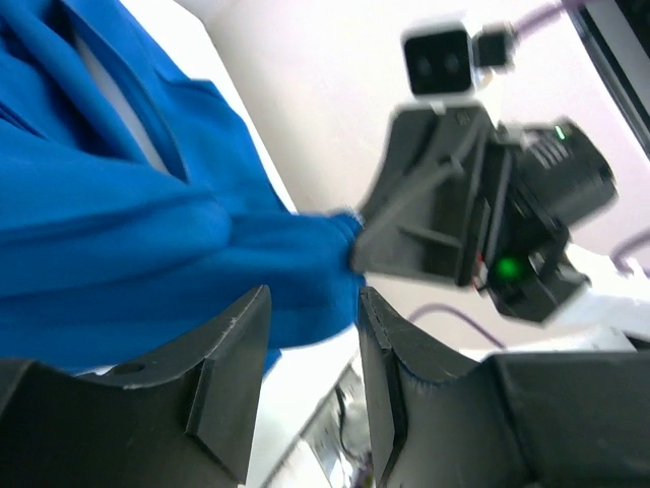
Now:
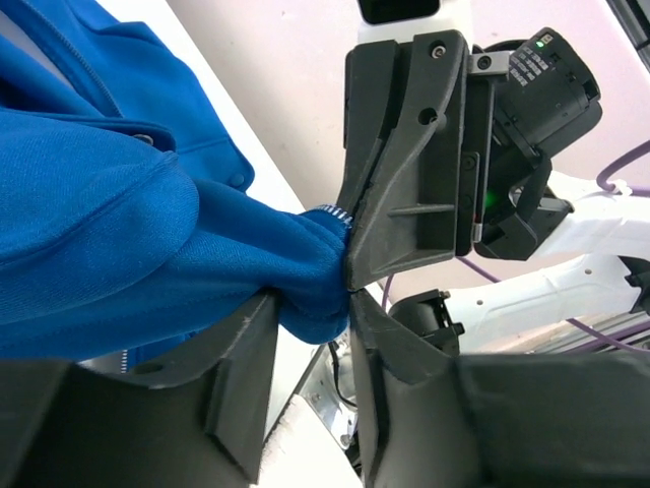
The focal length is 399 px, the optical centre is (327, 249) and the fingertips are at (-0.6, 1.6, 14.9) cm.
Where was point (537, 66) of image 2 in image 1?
[559, 154]
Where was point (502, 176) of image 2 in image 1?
[523, 241]
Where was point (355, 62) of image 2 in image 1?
[397, 122]
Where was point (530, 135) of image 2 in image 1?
[550, 207]
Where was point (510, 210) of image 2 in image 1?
[532, 276]
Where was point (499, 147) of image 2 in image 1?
[522, 218]
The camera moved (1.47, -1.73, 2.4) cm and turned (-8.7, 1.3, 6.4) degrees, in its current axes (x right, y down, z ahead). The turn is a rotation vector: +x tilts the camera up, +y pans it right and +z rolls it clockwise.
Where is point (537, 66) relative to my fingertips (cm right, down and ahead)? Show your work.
Match in image 1: (559, 154)
Lens distortion: too large to triangulate
Estimated depth ≈ 23.1 cm
Right of the camera ≈ 12.4 cm
Down from the camera ≈ -10.7 cm
From the fingertips = (right, down, depth) − fingertips = (12.4, -10.7, 23.1) − (-0.6, 1.6, 14.9) = (13.0, -12.3, 8.2) cm
Between the fingers? no
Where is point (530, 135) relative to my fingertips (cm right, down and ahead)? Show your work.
Match in image 1: (550, 207)
Lens distortion: small
Corrected for the turn = (550, 207) rotated by (8.7, -1.3, -6.4) degrees = (536, 120)
Shift in y = 120 − 135 = -15 px
Pixels from centre = 120 − 249 = -129 px
Depth = (focal length × move down − pixels from centre × move ahead) ÷ shift = (399 × (-1.73) − (-129) × 2.4) ÷ (-15) = (-690.27 − (-309.6)) ÷ (-15) = -380.67 ÷ (-15) = 25.4 cm
Right of the camera = (x − centre x) × depth ÷ focal length = (530 − 327) × 25.4 ÷ 399 = 12.9 cm
Down from the camera = (y − centre y) × depth ÷ focal length = (135 − 249) × 25.4 ÷ 399 = -7.3 cm
From the fingertips = (right, down, depth) − fingertips = (12.9, -7.3, 25.4) − (-0.6, 1.6, 14.9) = (13.5, -8.9, 10.5) cm
Between the fingers? no
